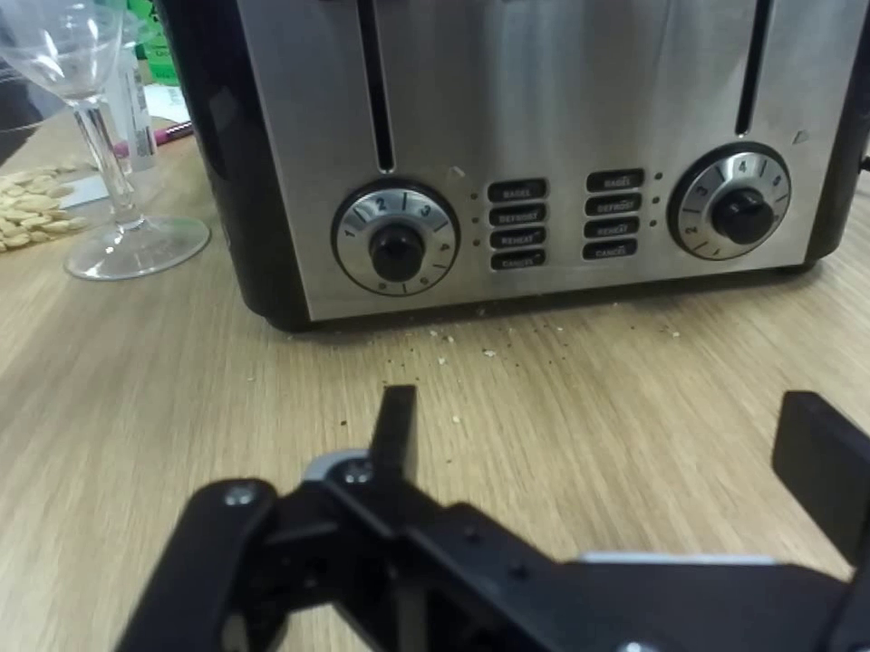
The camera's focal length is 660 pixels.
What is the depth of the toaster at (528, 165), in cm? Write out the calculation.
Real size ≈ 26.9 cm
Edge pixels: (206, 165), (859, 165)
Size in the image = 859 − 206 = 653 px
Depth = focal length × real size ÷ size in the image = 660 × 26.9 ÷ 653 = 27.2 cm
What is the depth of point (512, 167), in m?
0.260
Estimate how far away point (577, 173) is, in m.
0.266
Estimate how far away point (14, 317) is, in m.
0.336
